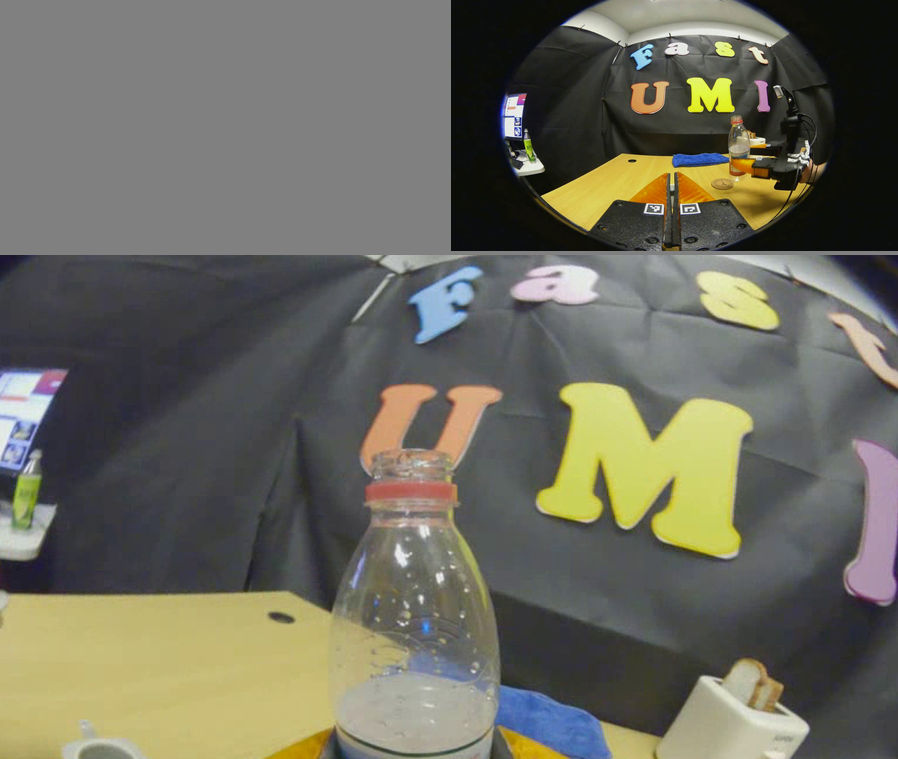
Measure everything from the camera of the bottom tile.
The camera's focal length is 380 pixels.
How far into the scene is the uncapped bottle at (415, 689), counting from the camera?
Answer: The camera is 9.1 cm from the uncapped bottle at (415, 689).
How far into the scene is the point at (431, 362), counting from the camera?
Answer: The camera is 89.7 cm from the point at (431, 362).
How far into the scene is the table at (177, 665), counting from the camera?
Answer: The camera is 34.1 cm from the table at (177, 665).
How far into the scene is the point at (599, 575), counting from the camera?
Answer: The camera is 53.6 cm from the point at (599, 575).
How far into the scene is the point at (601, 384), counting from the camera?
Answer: The camera is 64.5 cm from the point at (601, 384).
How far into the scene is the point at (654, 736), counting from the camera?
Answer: The camera is 44.1 cm from the point at (654, 736).
